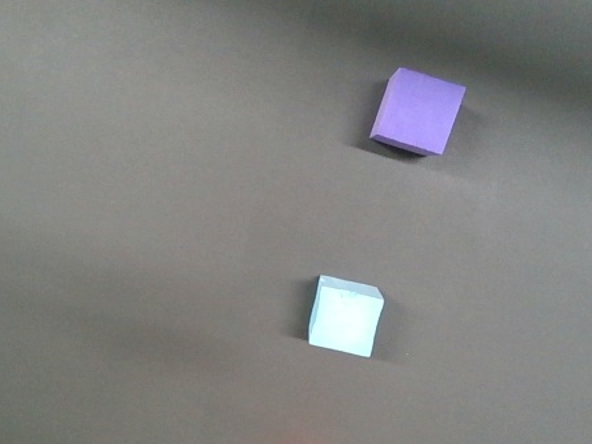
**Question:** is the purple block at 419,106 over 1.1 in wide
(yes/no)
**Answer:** Yes.

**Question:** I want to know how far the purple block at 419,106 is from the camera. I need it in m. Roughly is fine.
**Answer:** 0.46 m.

